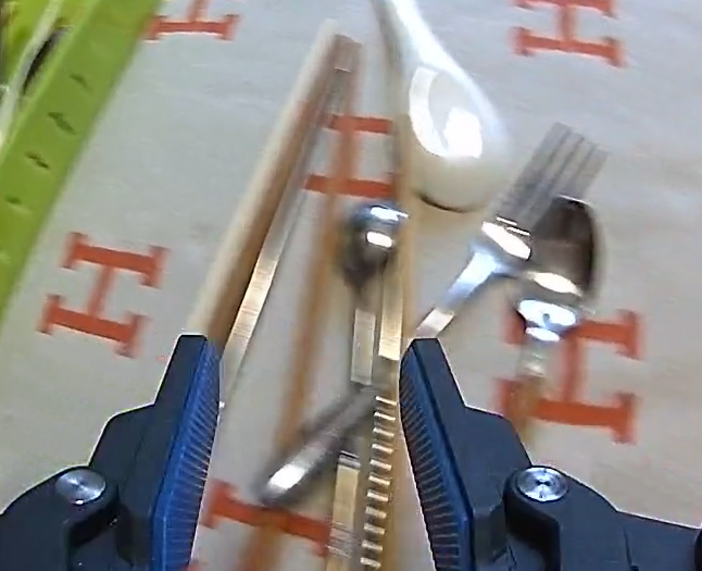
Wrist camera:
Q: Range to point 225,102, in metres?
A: The camera is 0.276 m from point 225,102.
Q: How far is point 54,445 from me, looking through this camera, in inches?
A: The depth is 9.0 in.
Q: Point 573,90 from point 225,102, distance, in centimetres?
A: Straight line: 14.7 cm.
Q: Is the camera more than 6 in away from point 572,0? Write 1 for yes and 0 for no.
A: 1
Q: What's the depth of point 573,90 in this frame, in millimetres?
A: I'd estimate 250 mm.
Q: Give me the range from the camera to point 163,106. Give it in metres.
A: I'd say 0.282 m.
